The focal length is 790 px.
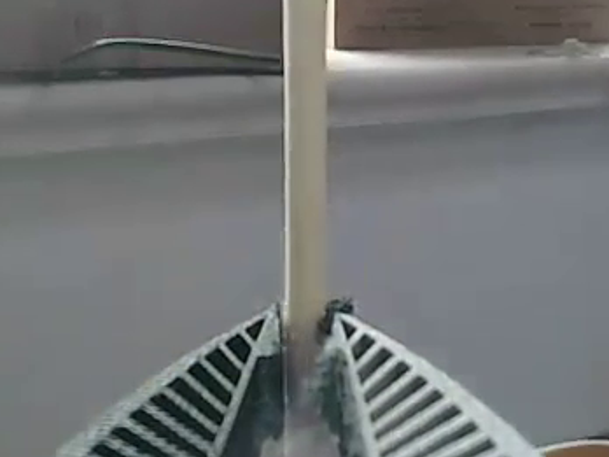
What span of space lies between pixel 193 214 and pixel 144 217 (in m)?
0.024

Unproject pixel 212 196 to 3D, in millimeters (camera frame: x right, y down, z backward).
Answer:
(-45, -16, -388)

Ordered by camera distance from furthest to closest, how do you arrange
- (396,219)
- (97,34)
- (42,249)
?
(396,219), (42,249), (97,34)

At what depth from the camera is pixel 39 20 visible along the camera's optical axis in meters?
0.315

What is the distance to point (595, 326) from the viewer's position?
513 millimetres

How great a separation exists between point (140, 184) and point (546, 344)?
0.919ft

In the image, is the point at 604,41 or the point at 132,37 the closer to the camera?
the point at 132,37

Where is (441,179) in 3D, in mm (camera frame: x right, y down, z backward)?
(76, -27, -434)

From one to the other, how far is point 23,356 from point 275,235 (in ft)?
0.442

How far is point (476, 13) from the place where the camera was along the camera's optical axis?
1.483 feet

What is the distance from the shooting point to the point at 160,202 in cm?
37.9

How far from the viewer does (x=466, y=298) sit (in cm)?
46.7

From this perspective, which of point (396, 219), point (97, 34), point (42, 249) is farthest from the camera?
point (396, 219)

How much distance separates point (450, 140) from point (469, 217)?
4.9 centimetres

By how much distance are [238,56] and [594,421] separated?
1.188ft

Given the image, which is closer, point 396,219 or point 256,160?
point 256,160

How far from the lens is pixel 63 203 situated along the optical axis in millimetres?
362

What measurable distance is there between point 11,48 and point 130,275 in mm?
123

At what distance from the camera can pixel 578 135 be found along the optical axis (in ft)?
1.498

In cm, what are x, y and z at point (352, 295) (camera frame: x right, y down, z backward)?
(2.7, 3.7, -43.7)

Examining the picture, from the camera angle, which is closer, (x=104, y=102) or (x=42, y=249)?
(x=104, y=102)

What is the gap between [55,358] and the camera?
385 millimetres

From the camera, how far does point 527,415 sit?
0.515 meters
